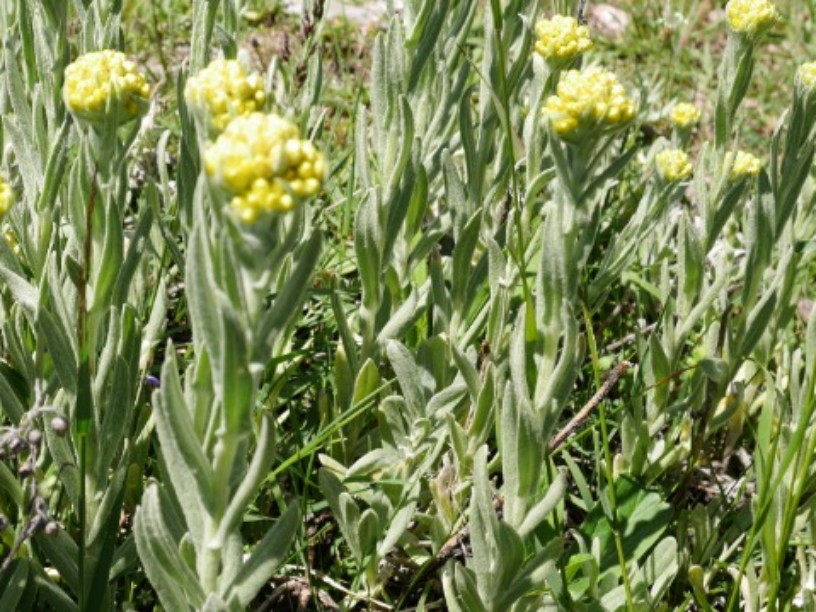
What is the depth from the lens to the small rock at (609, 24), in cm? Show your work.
Opposite edges: (587, 21), (631, 21)
True span across the line of sight ≈ 3.4 cm
Apparent span = 631 - 587 = 44 px
Focal length ≈ 1930 px
Distance = focal length × true span / apparent span = 1930 × 3.4 / 44 = 149.1 cm
